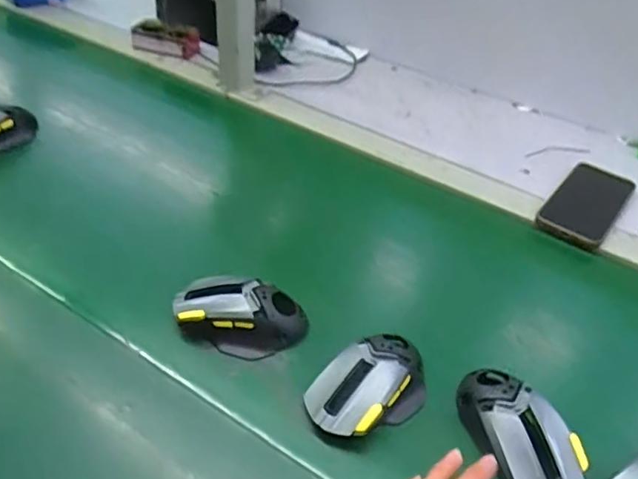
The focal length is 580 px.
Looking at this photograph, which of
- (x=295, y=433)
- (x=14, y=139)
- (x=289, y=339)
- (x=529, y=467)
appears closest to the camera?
(x=529, y=467)

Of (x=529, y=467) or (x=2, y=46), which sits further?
(x=2, y=46)

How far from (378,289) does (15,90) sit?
82.3 cm

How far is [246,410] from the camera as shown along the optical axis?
19.28 inches

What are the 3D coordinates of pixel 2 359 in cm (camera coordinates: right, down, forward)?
(-26.9, 10.2, 49.3)

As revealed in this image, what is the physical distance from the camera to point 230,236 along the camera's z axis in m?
1.046

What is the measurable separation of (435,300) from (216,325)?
543 mm

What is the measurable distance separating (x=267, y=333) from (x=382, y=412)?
128 millimetres

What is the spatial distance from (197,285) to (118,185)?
20.33 inches

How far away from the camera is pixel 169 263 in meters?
1.078

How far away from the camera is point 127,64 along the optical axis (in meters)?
0.905

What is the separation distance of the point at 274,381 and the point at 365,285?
56.5 centimetres

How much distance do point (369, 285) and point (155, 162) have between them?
16.80 inches

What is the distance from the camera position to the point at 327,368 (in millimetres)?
478

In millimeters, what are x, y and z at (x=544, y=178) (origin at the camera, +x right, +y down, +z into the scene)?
(290, -79, 739)

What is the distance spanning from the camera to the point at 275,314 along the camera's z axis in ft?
1.709

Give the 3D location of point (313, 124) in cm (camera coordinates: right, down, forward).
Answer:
(-0.8, -15.5, 78.2)

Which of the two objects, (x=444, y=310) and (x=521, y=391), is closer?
(x=521, y=391)

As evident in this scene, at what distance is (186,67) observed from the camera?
2.915ft

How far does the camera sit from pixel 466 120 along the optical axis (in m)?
0.852

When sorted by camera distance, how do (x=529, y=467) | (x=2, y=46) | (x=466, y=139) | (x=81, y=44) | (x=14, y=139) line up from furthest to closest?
(x=2, y=46) → (x=81, y=44) → (x=466, y=139) → (x=14, y=139) → (x=529, y=467)

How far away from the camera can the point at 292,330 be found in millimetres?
527
